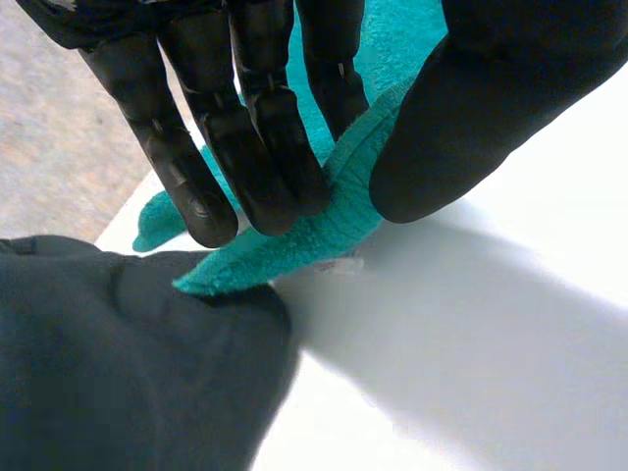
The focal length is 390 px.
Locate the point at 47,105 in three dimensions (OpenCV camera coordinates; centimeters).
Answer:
(-37.1, -18.5, 52.9)

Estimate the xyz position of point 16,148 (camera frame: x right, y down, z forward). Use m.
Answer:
(-0.410, -0.124, 0.524)

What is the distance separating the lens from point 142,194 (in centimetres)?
58.5

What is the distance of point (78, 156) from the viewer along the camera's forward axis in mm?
565

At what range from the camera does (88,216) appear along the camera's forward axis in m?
0.593

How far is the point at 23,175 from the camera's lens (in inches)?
21.11

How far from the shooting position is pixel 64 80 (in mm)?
532

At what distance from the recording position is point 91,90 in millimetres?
551

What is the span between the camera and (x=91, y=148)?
1.870ft

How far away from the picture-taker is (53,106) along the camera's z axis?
0.533m

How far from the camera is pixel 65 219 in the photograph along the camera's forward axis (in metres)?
0.576

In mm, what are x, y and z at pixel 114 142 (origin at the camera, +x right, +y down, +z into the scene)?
(-306, -147, 583)

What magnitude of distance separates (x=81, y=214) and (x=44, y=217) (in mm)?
48
